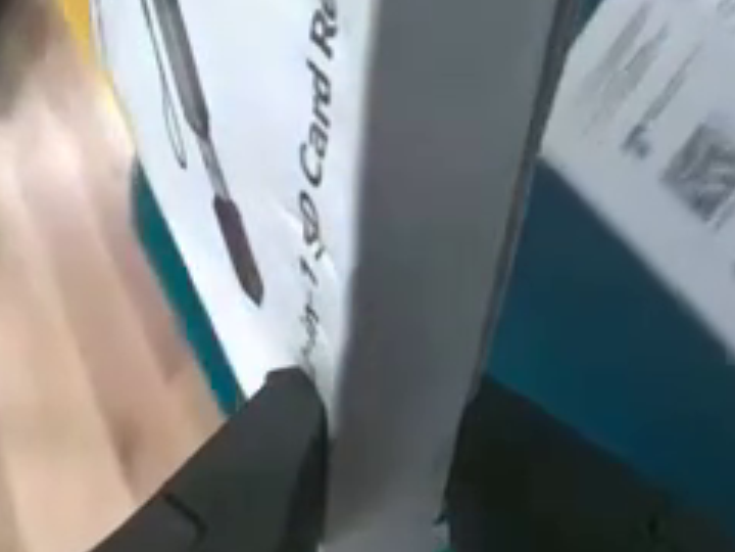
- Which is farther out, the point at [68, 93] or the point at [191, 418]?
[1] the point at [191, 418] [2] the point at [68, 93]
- [2] the point at [68, 93]
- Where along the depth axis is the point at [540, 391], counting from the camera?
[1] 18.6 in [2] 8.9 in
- [2] 8.9 in
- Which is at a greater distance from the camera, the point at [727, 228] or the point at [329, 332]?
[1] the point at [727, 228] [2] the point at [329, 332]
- [1] the point at [727, 228]
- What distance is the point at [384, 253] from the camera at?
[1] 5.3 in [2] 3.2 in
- [2] 3.2 in
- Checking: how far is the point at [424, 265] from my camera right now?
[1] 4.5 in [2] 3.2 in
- [2] 3.2 in
